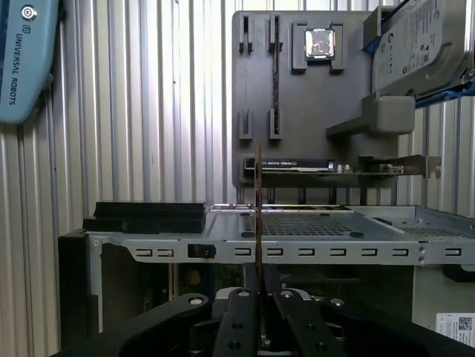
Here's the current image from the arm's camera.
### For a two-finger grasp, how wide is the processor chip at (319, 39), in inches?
roughly 1.4in

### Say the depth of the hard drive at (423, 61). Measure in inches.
roughly 10.3in

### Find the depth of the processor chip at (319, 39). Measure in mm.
roughly 343mm

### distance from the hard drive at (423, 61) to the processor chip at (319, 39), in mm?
roughly 123mm

